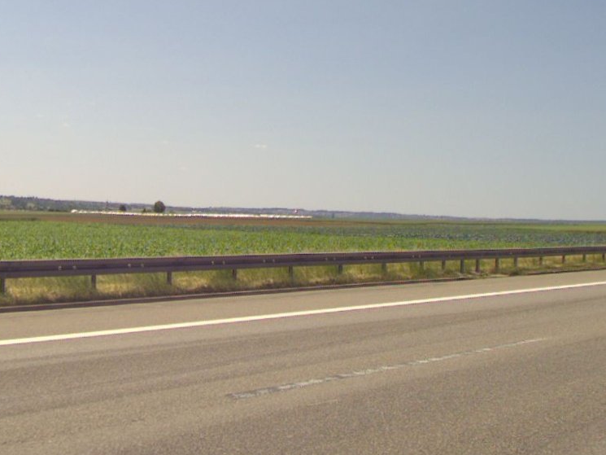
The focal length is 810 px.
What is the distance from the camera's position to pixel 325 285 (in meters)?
19.5

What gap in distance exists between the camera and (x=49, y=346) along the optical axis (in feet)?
30.7

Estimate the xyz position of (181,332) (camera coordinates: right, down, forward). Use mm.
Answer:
(-1678, 1402, 11076)

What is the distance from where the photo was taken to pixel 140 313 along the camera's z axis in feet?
43.3

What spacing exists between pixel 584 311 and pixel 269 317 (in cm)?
604

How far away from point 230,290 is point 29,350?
823 centimetres

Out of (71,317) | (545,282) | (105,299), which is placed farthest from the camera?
(545,282)

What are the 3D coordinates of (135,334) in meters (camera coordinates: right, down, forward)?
(-2.25, 1.39, 10.67)

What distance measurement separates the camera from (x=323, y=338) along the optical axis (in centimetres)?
1096

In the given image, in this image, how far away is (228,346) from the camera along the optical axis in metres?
9.91

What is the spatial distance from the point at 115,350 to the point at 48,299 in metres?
5.04

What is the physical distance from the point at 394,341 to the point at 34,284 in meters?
7.04

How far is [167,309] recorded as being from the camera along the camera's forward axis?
1389 cm

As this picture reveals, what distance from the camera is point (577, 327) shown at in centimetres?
1308

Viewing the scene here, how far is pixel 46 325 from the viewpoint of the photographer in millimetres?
11251

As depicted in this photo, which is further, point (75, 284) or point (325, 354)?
point (75, 284)

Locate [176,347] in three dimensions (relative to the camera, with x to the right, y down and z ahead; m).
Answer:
(-1.52, 1.39, 9.66)

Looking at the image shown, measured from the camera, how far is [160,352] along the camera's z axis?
30.1 feet

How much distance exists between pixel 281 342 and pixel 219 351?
1.20 meters

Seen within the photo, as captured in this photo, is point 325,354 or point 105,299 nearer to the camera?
point 325,354

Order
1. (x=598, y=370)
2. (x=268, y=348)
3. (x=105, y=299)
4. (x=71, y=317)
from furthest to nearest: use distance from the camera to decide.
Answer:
(x=105, y=299), (x=71, y=317), (x=268, y=348), (x=598, y=370)

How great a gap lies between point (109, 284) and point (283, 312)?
4620 millimetres

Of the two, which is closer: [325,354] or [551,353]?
[325,354]
